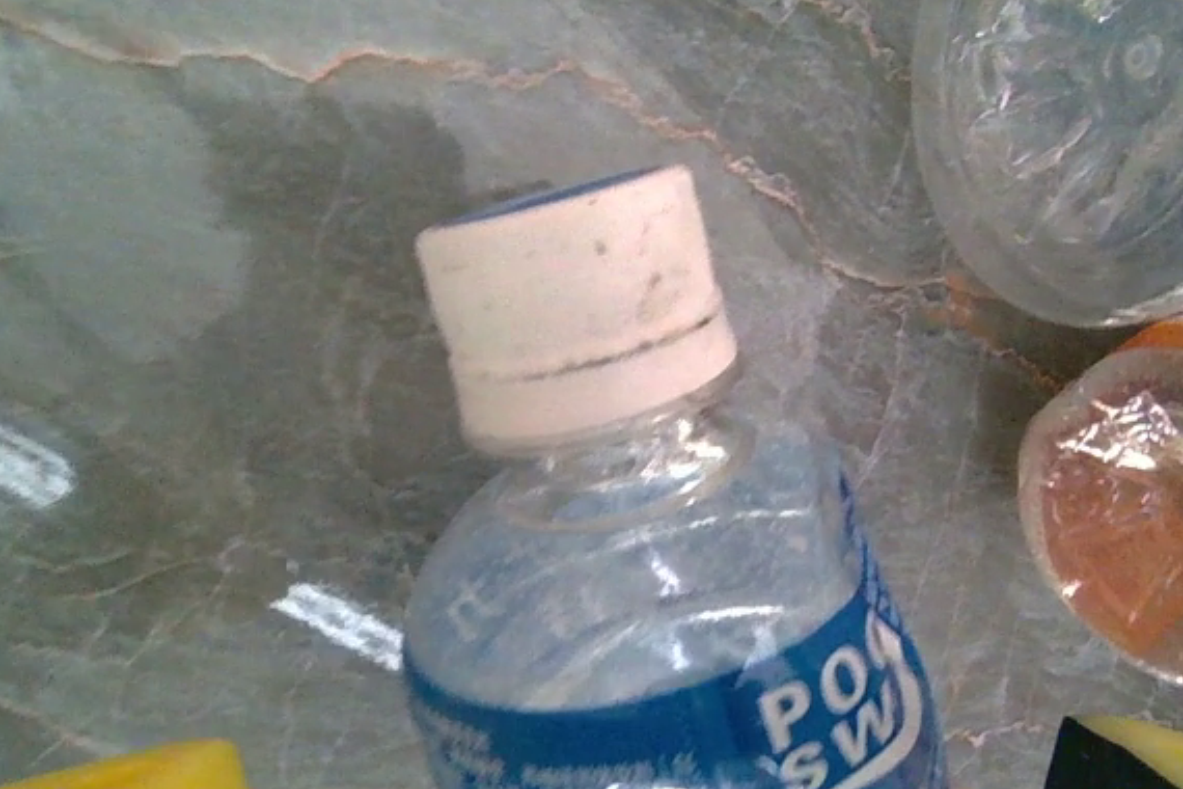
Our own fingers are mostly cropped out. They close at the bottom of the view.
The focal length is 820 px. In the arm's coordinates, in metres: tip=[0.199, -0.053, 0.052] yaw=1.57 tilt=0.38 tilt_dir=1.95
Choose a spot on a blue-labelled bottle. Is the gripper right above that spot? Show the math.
Blue-labelled bottle: pixel (669, 692)
Spot straight below the gripper: (643, 758)
Gap right in the picture ≈ -0.003 m
Gap up in the picture ≈ 0.019 m
Picture right, in the arm's axes = (cos(yaw), sin(yaw)) = (cos(1.57), sin(1.57)) = (0.001, 1.000)
Picture up, in the arm's axes = (-sin(yaw), cos(yaw)) = (-1.000, 0.001)
Move = gap right · picture right + gap up · picture up = -0.003 · (0.001, 1.000) + 0.019 · (-1.000, 0.001) = (-0.019, -0.003) m
Target = tip + move = (0.199, -0.053) + (-0.019, -0.003) = (0.180, -0.056) m
Length of the move = √((-0.019)² + (-0.003)²) = 0.019 m
Lined up (within 0.02 m)? 0.019 < 0.02, so yes
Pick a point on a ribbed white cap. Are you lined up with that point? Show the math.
Ribbed white cap: pixel (553, 345)
Spot straight below the gripper: (643, 758)
Gap right in the picture ≈ -0.008 m
Gap up in the picture ≈ 0.048 m
Picture right, in the arm's axes = (cos(yaw), sin(yaw)) = (cos(1.57), sin(1.57)) = (0.001, 1.000)
Picture up, in the arm's axes = (-sin(yaw), cos(yaw)) = (-1.000, 0.001)
Move = gap right · picture right + gap up · picture up = -0.008 · (0.001, 1.000) + 0.048 · (-1.000, 0.001) = (-0.048, -0.008) m
Target = tip + move = (0.199, -0.053) + (-0.048, -0.008) = (0.151, -0.061) m
Length of the move = √((-0.048)² + (-0.008)²) = 0.049 m
Lined up (within 0.02 m)? 0.049 ≥ 0.02, so no
